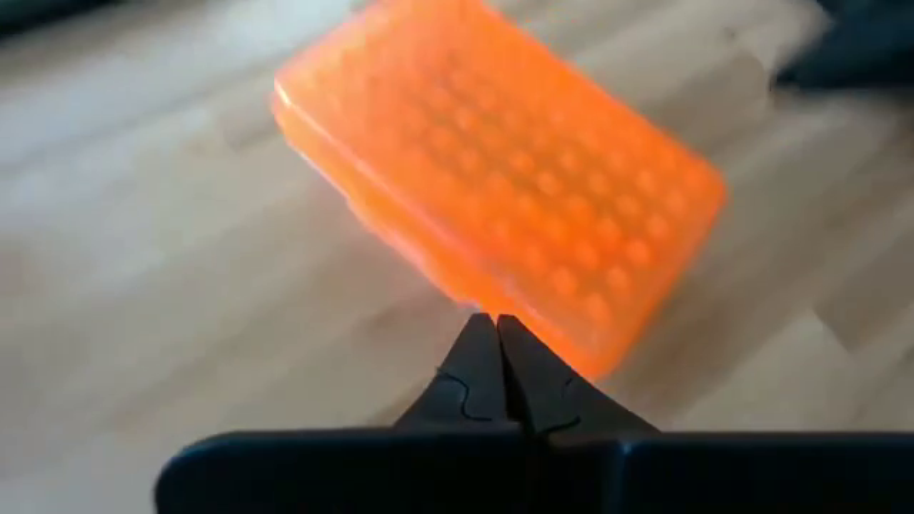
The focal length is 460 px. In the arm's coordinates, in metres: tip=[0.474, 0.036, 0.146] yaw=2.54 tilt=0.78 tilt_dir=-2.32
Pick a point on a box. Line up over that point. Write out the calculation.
Box: at (500, 179)
Where the gripper would land: (441, 408)
Gap right in the picture ≈ 0.018 m
Gap up in the picture ≈ 0.094 m
Picture right, in the arm's axes = (cos(yaw), sin(yaw)) = (cos(2.54), sin(2.54)) = (-0.824, 0.566)
Picture up, in the arm's axes = (-sin(yaw), cos(yaw)) = (-0.566, -0.824)
Move = gap right * picture right + gap up * picture up = 0.018 * (-0.824, 0.566) + 0.094 * (-0.566, -0.824) = (-0.068, -0.067) m
Goal = tip + move = (0.474, 0.036) + (-0.068, -0.067) = (0.406, -0.031) m
Length of the move = sqrt((-0.068)^2 + (-0.067)^2) = 0.095 m
Lined up before the move (within 0.02 m)? 0.095 >= 0.02, so no
